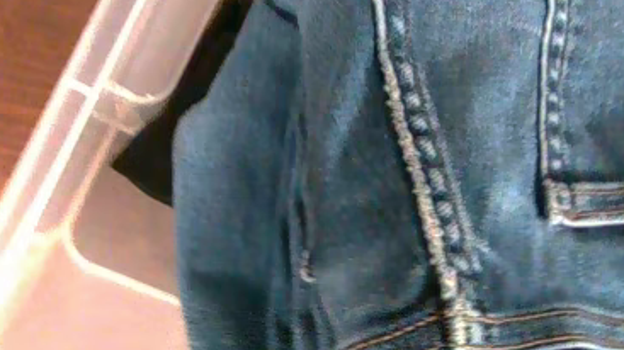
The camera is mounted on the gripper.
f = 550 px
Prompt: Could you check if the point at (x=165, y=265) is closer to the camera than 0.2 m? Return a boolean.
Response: false

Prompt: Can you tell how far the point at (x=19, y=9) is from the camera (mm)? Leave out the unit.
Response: 249

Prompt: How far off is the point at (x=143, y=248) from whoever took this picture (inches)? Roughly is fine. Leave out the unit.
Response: 11

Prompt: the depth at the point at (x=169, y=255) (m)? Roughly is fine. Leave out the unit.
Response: 0.28

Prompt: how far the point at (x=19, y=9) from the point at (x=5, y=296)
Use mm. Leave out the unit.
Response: 136

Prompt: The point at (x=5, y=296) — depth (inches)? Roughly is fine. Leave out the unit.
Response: 10

